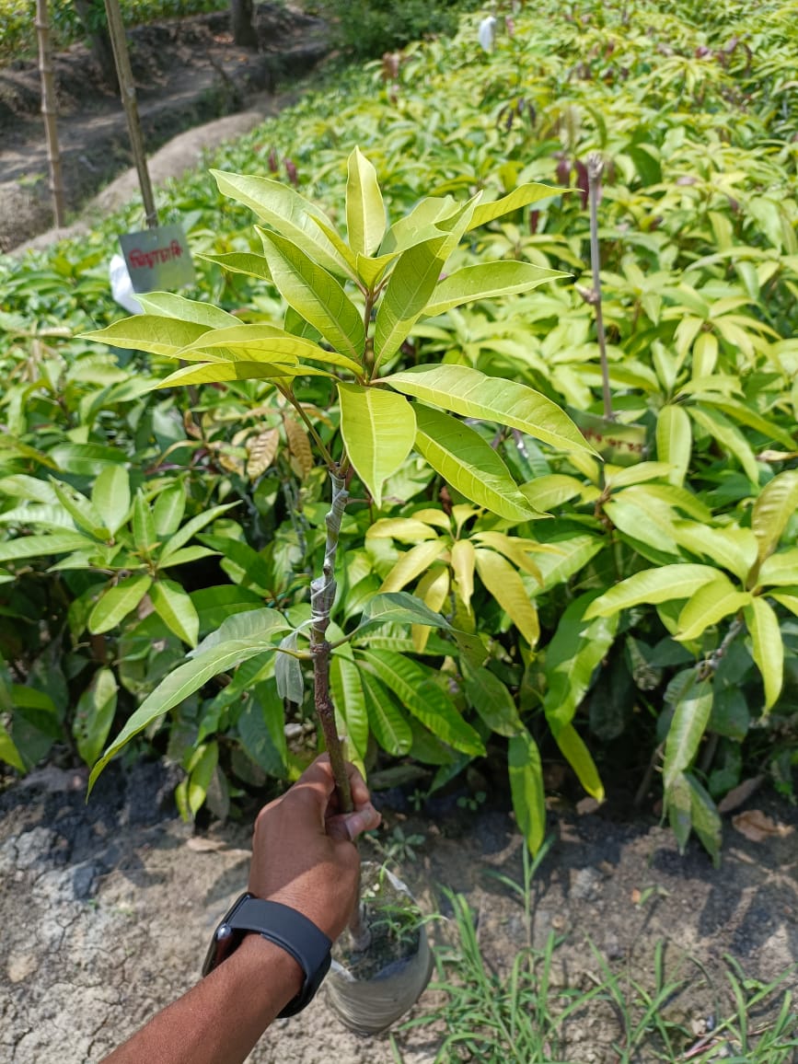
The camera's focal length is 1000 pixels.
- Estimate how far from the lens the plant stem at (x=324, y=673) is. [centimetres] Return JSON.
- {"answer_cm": 66.2}
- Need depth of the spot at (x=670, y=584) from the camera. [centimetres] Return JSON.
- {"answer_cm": 85.6}
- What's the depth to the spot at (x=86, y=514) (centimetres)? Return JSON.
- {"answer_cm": 93.8}
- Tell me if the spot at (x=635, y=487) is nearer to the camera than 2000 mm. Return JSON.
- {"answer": true}
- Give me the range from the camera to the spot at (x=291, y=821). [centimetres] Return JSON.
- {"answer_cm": 73.4}
